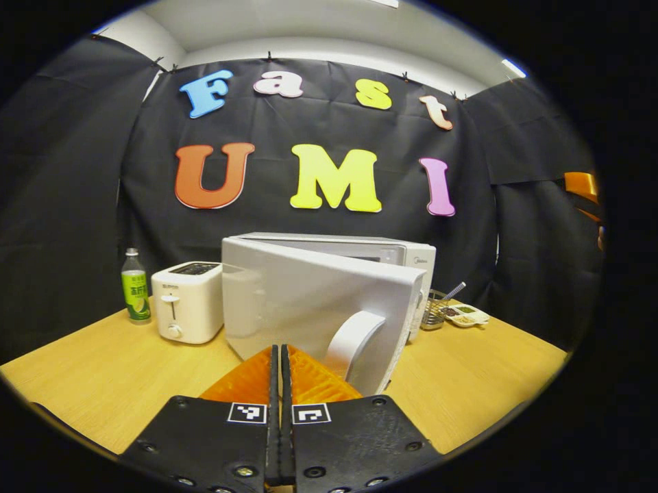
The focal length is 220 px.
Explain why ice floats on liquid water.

Ice floats because it is less dense than liquid water.

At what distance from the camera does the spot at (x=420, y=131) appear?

Approx. 83.5 centimeters

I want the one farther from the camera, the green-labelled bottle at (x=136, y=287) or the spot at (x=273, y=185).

The spot at (x=273, y=185)

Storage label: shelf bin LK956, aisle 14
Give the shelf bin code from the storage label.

LK956

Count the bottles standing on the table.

There is one bottle on the table.

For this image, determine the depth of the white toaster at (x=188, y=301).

Approx. 32.2 centimeters

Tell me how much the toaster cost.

Can't tell from the photo.

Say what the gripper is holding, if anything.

Nothing, it's empty.

